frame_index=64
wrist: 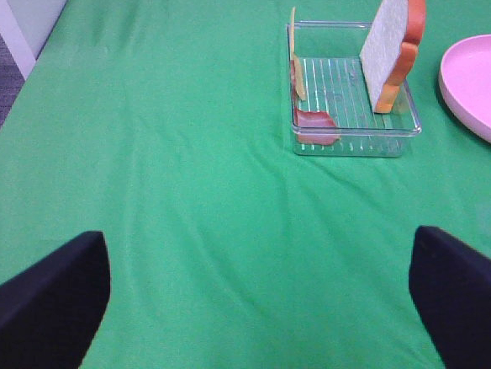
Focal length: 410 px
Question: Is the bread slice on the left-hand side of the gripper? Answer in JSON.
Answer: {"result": false}

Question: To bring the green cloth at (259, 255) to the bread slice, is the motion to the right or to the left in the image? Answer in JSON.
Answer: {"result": "right"}

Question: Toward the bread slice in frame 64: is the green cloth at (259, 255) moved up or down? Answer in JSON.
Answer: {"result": "up"}

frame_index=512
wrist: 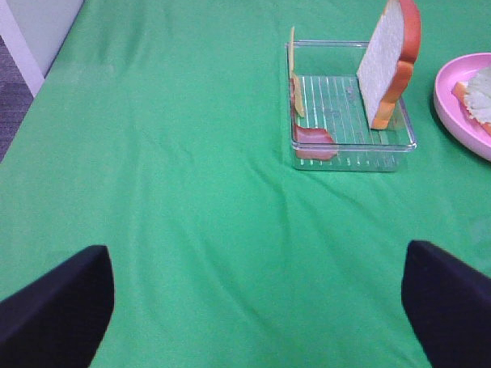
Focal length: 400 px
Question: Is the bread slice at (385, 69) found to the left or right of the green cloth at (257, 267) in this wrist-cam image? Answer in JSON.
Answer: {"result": "right"}

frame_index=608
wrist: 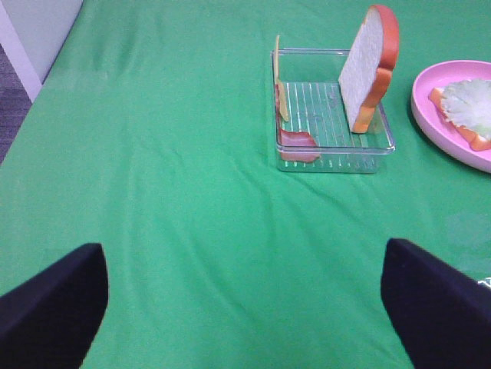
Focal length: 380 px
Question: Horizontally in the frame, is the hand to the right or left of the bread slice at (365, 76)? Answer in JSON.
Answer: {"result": "left"}

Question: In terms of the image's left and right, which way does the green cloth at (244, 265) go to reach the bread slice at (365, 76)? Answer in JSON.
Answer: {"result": "right"}

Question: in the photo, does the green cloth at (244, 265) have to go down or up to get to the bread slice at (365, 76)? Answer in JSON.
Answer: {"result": "up"}

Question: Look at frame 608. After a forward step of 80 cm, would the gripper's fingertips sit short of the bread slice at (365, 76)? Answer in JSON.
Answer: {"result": false}

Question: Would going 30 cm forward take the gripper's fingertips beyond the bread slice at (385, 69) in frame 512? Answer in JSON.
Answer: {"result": false}

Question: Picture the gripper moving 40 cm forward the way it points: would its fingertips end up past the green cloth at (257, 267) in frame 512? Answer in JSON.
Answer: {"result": true}

